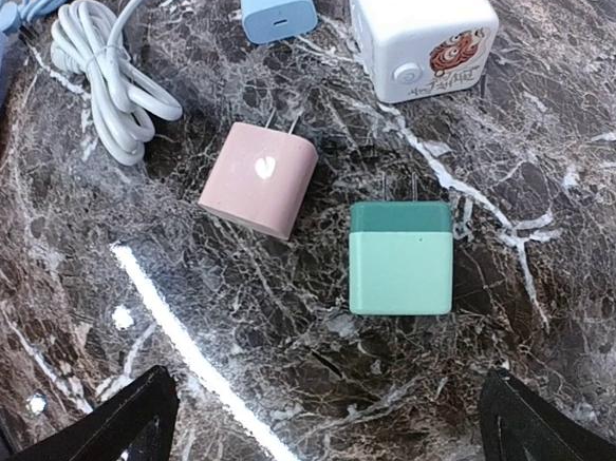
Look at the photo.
If the camera panned right, would the white cube socket's distance from the centre of the view grow? no
If this photo were flipped horizontally, left to right, would the small blue charger at pixel (278, 7) be on the right or left side of the green plug? right
Which direction, left or right as seen in the image, should the green plug be nudged to get it closer to the small blue charger at pixel (278, 7)? left
Moving a pointer leftward across the image, is the pink charger at pixel (255, 190) reached after the white cube socket? yes
